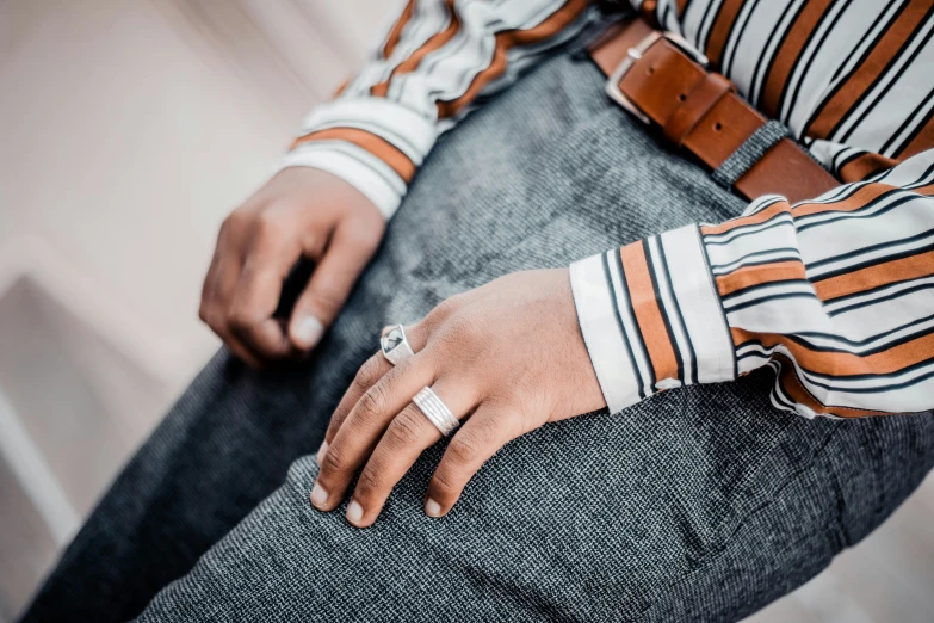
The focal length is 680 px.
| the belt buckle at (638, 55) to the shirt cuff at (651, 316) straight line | 19 centimetres |
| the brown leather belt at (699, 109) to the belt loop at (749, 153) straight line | 4 centimetres |
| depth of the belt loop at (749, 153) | 38 centimetres |
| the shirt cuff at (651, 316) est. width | 7 centimetres |
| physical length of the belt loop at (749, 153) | 5 centimetres |
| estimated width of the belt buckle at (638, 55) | 5 centimetres |
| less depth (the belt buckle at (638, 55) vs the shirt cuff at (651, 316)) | The shirt cuff |
